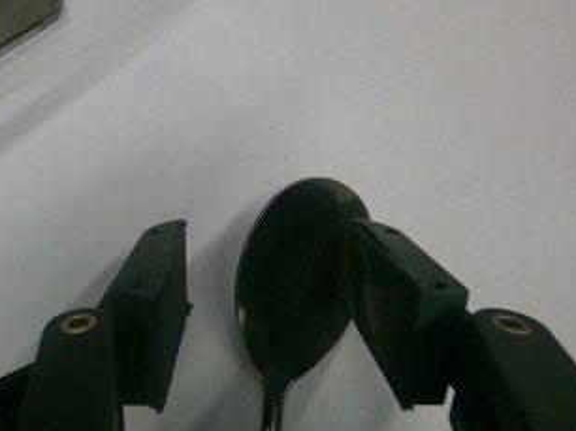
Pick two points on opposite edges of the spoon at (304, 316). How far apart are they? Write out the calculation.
Real span ≈ 2.6 cm
Opposite edges: (235, 304), (344, 324)
Apparent span = √((344 − 235)² + (324 − 304)²) = 111 px
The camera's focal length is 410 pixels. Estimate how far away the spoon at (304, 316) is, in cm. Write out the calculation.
Distance from the camera = focal length × real span ÷ apparent span = 410 × 2.6 ÷ 111 = 9.6 cm
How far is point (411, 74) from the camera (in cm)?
15.6
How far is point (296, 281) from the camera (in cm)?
9.4
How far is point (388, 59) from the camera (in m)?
0.158
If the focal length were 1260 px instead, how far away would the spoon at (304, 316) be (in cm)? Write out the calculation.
Distance from the camera = focal length × real span ÷ apparent span = 1260 × 2.6 ÷ 111 = 29.5 cm
